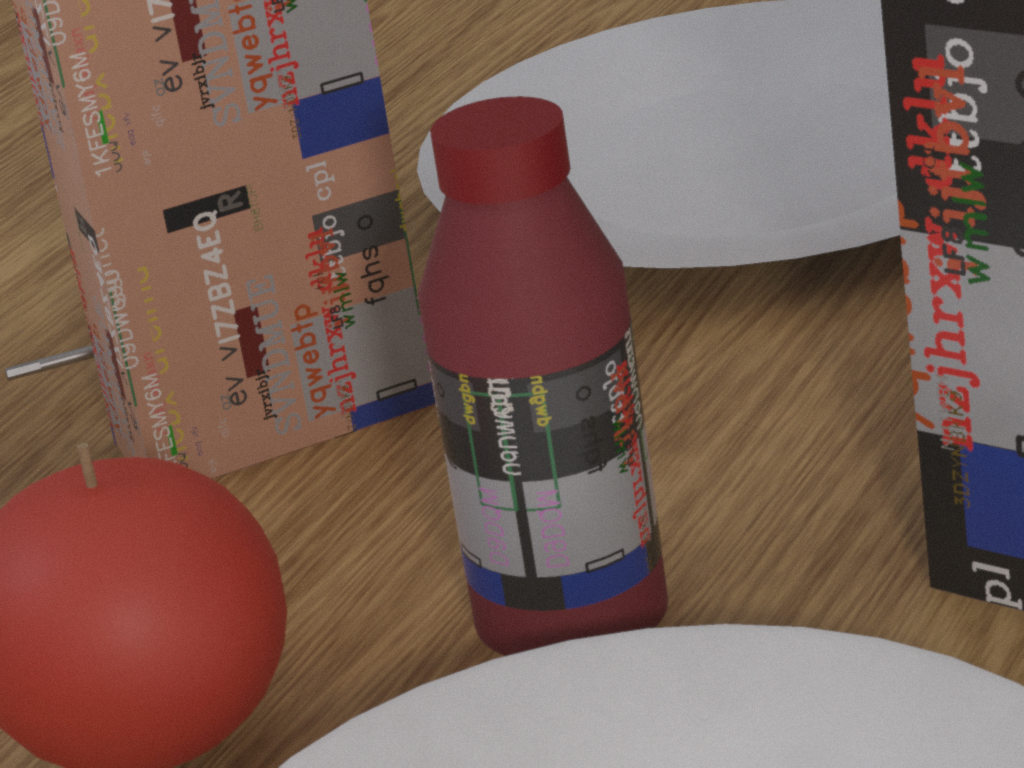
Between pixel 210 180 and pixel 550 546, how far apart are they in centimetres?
15.3

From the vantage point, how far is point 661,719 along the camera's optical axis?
627 mm

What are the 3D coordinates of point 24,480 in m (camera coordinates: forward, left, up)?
(0.798, 0.135, -0.027)

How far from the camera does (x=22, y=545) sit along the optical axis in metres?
0.632

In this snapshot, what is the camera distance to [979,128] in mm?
615

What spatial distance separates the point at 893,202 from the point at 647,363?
0.105 metres

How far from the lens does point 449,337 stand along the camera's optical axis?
64.6cm

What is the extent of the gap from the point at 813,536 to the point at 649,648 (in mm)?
90

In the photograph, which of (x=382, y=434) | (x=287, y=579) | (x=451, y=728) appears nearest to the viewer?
(x=451, y=728)

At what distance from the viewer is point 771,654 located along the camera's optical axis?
630mm

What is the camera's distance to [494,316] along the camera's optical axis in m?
0.637

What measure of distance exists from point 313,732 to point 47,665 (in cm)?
7.2

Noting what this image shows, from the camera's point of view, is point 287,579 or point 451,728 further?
point 287,579

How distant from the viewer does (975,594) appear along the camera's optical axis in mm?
676

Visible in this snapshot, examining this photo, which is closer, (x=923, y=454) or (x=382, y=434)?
(x=923, y=454)

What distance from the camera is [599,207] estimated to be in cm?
89.7

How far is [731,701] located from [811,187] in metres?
0.296

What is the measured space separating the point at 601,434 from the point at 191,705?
0.364 ft

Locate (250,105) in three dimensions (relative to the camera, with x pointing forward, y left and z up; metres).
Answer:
(0.745, 0.068, 0.072)

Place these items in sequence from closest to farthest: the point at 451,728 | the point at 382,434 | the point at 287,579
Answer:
the point at 451,728, the point at 287,579, the point at 382,434

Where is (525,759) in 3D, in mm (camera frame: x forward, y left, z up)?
(623, -3, -82)

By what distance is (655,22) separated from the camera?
1.002 metres

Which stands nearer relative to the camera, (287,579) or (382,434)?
(287,579)
